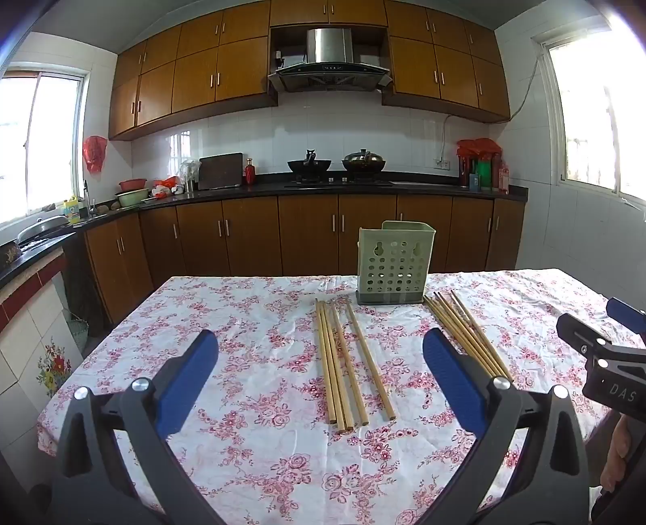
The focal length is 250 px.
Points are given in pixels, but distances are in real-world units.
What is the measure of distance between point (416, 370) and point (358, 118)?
2.085 meters

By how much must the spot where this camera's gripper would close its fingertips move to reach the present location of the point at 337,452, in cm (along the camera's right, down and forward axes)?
(1.6, 14.6, 5.6)

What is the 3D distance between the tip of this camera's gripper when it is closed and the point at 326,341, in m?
0.235

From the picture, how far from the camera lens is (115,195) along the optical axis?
1.690m

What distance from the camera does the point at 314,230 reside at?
1.599m

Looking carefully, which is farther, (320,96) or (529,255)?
(320,96)

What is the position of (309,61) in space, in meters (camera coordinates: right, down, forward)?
(-0.091, -1.521, 1.409)

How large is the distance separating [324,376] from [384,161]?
67.36 inches

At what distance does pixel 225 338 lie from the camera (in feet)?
1.173

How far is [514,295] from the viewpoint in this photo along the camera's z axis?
1.489ft

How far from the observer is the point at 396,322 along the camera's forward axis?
0.397m

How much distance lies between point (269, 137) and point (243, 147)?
0.834 ft

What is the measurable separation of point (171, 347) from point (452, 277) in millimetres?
610

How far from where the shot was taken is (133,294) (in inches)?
58.64

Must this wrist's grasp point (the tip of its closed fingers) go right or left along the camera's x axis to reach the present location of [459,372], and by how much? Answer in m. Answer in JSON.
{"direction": "right", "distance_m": 0.053}

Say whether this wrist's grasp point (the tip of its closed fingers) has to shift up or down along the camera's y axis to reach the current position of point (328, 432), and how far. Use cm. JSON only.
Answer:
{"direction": "down", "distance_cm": 13.8}

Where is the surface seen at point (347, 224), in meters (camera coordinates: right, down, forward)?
(0.167, -0.252, 1.586)

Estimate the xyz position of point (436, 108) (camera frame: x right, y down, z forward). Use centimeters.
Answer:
(99.7, -135.0, 168.0)

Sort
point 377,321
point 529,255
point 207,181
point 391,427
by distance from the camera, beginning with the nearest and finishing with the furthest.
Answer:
point 391,427
point 377,321
point 529,255
point 207,181

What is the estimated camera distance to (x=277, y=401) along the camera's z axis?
25.1 centimetres

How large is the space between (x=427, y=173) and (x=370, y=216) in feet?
3.023

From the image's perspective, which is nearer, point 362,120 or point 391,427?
point 391,427

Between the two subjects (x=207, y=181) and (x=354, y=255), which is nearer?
(x=354, y=255)

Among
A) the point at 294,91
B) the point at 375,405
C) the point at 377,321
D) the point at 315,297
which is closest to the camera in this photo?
the point at 375,405

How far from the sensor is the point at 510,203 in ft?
4.906

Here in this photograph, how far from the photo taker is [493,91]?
1.348 metres

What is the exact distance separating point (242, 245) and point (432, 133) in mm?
1879
